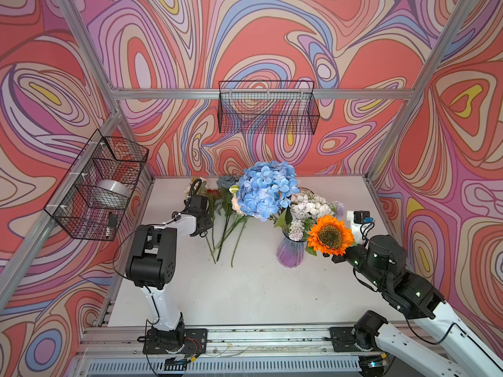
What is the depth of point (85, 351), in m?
0.725
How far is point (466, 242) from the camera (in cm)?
71.1
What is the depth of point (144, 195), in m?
1.209
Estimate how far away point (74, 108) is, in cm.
74.3
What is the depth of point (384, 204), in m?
1.176
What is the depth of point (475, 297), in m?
0.688
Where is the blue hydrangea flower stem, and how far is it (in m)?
(263, 186), 0.557 m
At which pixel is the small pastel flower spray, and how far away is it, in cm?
(235, 189), 64.2 cm
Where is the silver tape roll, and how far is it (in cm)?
(108, 193), 71.2 cm
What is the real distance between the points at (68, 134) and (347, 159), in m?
1.201
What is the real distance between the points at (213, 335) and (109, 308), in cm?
39.3
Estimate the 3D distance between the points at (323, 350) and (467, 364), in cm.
38.7
